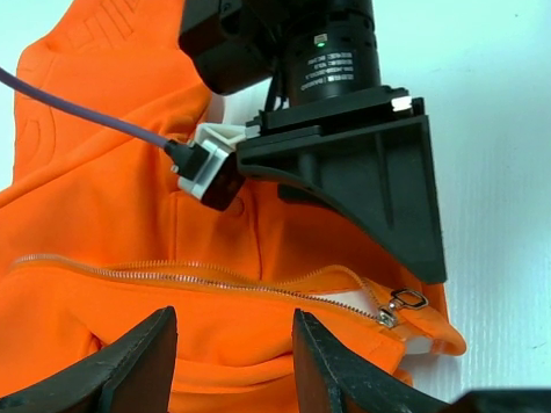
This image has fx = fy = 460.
pale zipper in view: Yes
